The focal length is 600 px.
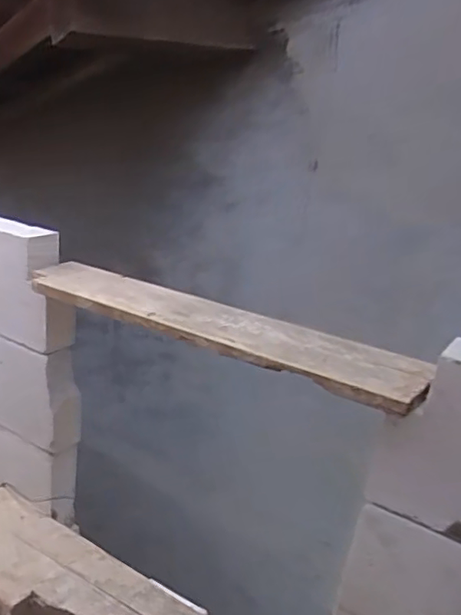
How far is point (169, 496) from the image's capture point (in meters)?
1.869

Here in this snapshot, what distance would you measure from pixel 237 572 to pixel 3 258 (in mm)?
1172

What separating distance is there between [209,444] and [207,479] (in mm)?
109

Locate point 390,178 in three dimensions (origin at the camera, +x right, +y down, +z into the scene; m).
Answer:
(0.316, -0.261, 1.380)

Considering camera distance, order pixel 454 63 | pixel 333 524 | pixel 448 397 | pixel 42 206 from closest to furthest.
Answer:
pixel 448 397, pixel 454 63, pixel 333 524, pixel 42 206

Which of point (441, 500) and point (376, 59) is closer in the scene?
point (441, 500)

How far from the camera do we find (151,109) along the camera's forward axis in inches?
67.32

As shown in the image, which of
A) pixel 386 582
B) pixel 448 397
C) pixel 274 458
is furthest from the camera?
pixel 274 458

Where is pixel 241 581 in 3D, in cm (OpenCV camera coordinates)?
(2.4, 78.5, 167.9)

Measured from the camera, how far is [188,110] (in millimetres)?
1634

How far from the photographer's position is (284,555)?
5.318 feet

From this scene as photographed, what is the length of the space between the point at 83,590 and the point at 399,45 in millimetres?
1269

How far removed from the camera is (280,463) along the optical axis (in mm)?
1700

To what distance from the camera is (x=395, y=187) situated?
1.372 meters

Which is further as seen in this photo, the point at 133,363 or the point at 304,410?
the point at 133,363

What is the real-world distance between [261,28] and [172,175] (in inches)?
15.74

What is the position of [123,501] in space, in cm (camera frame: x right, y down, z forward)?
(-36.0, 64.7, 190.7)

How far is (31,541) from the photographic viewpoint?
1.825 ft

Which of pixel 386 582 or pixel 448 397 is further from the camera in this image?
pixel 386 582

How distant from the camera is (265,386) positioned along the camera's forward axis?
5.848ft

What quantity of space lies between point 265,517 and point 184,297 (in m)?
1.014

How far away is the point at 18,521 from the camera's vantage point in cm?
58.5

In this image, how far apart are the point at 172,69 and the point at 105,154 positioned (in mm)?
317
